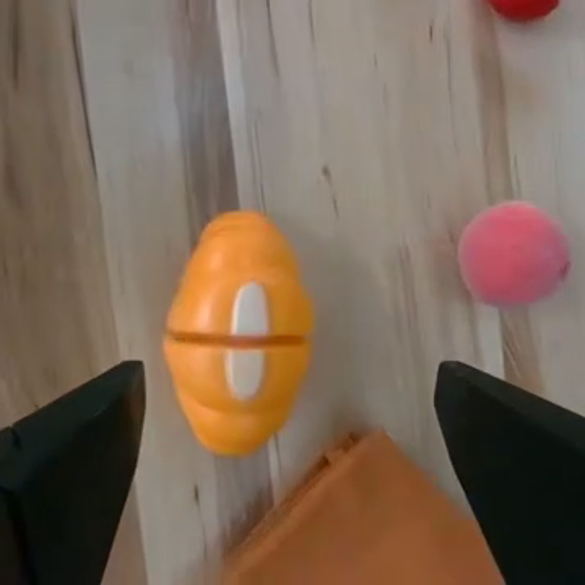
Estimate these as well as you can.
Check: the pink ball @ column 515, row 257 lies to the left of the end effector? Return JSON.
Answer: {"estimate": false}
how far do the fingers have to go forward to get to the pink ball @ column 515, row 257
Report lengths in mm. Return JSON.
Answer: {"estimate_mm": 59}
